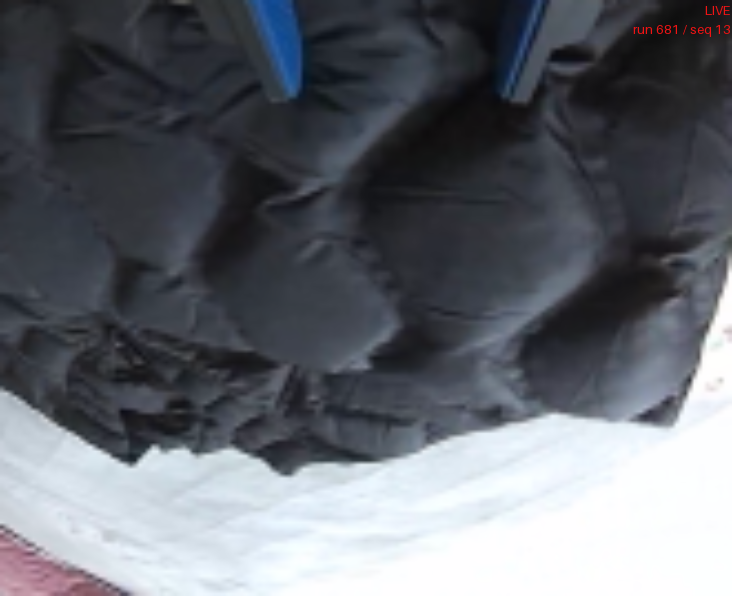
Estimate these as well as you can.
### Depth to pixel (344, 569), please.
20.7 in

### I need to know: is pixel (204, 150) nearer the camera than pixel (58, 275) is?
yes

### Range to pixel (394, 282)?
6.4 in

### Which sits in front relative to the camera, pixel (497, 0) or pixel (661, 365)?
pixel (497, 0)

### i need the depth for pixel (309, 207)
5.9 in

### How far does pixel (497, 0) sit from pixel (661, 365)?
5.1 in

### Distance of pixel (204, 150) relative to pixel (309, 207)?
1.4 in

